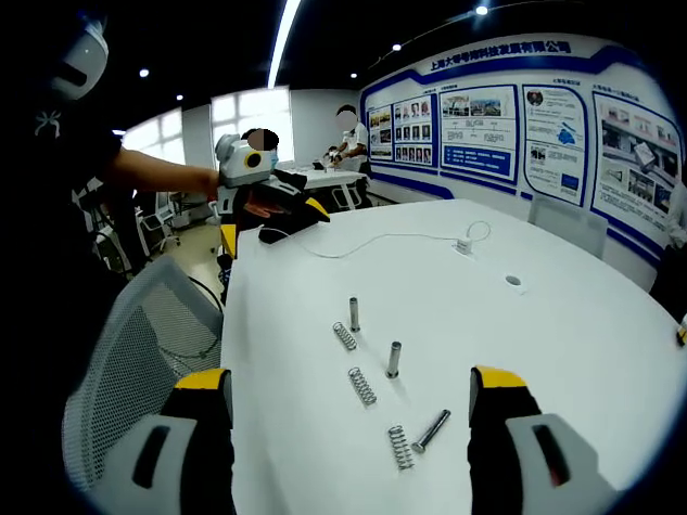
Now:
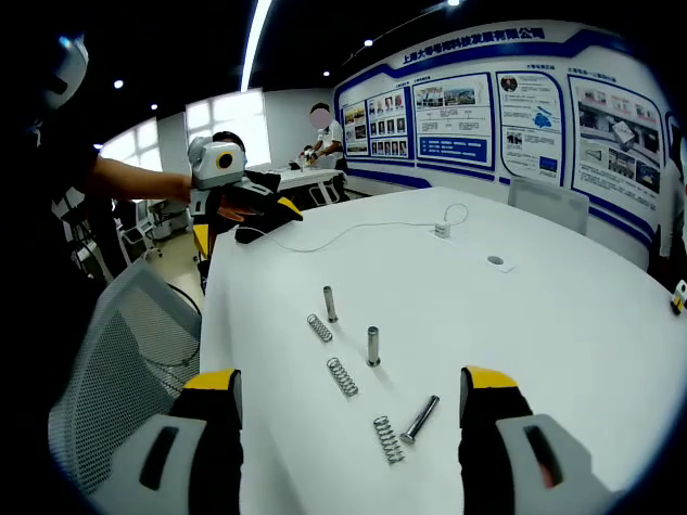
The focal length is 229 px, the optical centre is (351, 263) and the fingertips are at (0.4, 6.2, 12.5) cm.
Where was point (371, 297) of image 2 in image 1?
[394, 309]
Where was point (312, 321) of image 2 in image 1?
[337, 329]
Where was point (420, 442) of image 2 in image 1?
[430, 452]
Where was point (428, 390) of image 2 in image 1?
[440, 404]
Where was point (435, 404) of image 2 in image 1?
[446, 418]
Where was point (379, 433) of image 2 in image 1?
[393, 441]
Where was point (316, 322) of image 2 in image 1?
[341, 330]
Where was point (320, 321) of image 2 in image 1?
[346, 330]
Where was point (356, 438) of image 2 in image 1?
[370, 445]
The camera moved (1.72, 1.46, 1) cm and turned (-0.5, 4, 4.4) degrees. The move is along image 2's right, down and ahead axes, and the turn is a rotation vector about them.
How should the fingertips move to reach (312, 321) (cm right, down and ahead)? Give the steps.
Match in image 1: (337, 329)
Lens distortion: too large to triangulate
Depth ≈ 32.5 cm
Right of the camera ≈ -5.8 cm
Down from the camera ≈ 8.5 cm
From the fingertips = (right, down, depth) - fingertips = (-5.8, 8.5, 32.5) - (0.4, 6.2, 12.5) = (-6.2, 2.3, 20.0) cm
Between the fingers? no
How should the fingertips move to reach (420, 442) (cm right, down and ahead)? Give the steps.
Match in image 1: (430, 452)
Lens distortion: too large to triangulate
Depth ≈ 16.2 cm
Right of the camera ≈ 6.7 cm
Down from the camera ≈ 17.3 cm
From the fingertips = (right, down, depth) - fingertips = (6.7, 17.3, 16.2) - (0.4, 6.2, 12.5) = (6.3, 11.1, 3.7) cm
Between the fingers? no
